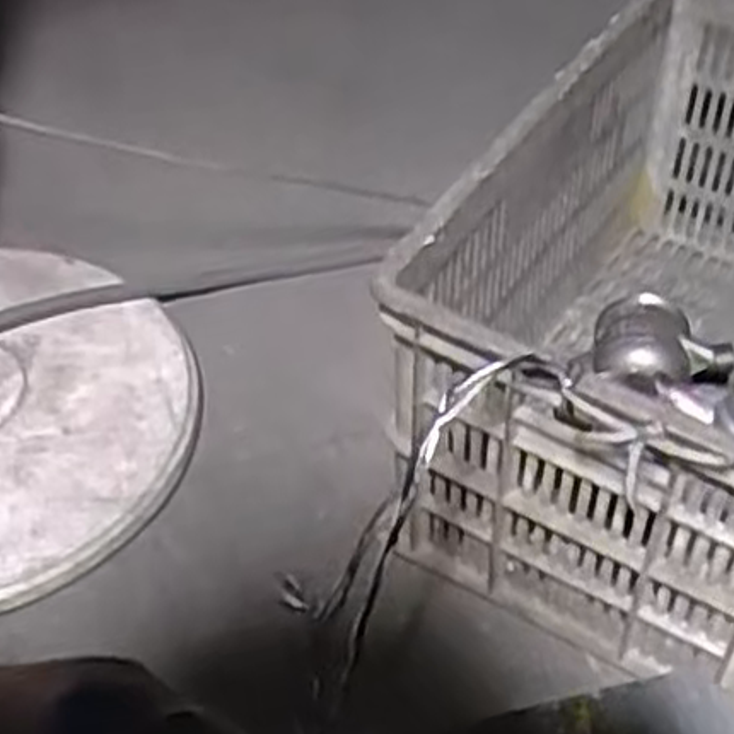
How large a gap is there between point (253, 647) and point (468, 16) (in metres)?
0.680

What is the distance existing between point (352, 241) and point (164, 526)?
0.313 metres

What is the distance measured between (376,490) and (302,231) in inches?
10.98

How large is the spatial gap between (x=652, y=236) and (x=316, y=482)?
0.392 metres

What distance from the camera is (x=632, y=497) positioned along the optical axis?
0.704 metres

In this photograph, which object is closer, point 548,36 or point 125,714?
point 125,714

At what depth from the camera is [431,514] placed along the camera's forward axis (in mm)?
852

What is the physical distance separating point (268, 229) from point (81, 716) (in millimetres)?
815

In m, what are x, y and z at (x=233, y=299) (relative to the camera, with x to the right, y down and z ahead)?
(-0.120, -0.060, 1.092)

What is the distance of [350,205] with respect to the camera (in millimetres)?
1056

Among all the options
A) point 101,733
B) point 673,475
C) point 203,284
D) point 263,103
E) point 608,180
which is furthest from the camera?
point 263,103

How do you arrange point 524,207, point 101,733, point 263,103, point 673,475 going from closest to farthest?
point 101,733 < point 673,475 < point 524,207 < point 263,103

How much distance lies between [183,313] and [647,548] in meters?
0.504

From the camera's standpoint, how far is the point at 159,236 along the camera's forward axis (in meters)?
1.128

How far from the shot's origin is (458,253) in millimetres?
780

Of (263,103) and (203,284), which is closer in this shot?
(203,284)

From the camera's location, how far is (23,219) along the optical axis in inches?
44.53

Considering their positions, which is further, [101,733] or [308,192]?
[308,192]

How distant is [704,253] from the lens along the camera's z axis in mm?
1064

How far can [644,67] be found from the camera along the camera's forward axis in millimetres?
943

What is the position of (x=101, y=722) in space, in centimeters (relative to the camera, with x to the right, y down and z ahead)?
(-6.7, 9.0, 30.8)

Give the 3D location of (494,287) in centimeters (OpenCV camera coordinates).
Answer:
(9.3, -5.8, 87.5)

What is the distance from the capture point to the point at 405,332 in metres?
0.717
